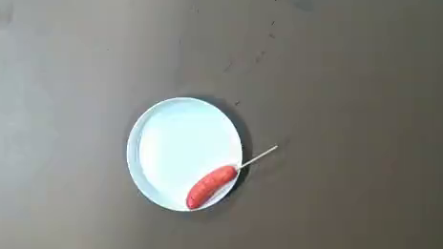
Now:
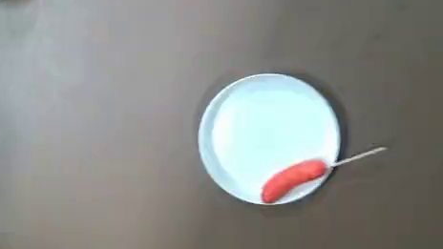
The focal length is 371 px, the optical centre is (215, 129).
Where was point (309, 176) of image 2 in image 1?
[223, 180]
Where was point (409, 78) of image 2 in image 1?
[288, 89]
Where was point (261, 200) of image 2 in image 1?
[186, 207]
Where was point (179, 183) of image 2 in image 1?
[116, 204]
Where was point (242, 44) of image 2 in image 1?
[154, 78]
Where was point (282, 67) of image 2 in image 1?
[188, 92]
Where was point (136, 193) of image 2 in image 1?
[78, 219]
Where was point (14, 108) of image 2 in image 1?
out of view
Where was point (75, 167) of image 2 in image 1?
[22, 203]
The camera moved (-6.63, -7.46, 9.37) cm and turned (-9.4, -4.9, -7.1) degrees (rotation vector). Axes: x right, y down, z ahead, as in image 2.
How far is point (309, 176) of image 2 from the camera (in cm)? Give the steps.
In image 1: (223, 180)
Lens distortion: small
Without the rotation = (223, 180) rotated by (9.4, 4.9, 7.1) degrees = (252, 122)
Parallax in x = 252 - 309 = -57 px
Pixels from centre = 252 - 215 = 37 px
Depth = (focal length * move right - pixels from centre * move ahead) / parallax = (371 * (-6.63) - 37 * 9.37) / (-57) = (-2459.73 - 346.69) / (-57) = -2806.42 / (-57) = 49.2 cm
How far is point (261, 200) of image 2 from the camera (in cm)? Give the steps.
In image 1: (186, 207)
Lens distortion: small
Without the rotation = (186, 207) rotated by (9.4, 4.9, 7.1) degrees = (213, 143)
Parallax in y = 143 - 200 = -57 px
Pixels from centre = 143 - 129 = 14 px
Depth = (focal length * move down - pixels from centre * move ahead) / parallax = (371 * (-7.46) - 14 * 9.37) / (-57) = (-2767.66 - 131.18) / (-57) = -2898.84 / (-57) = 50.9 cm
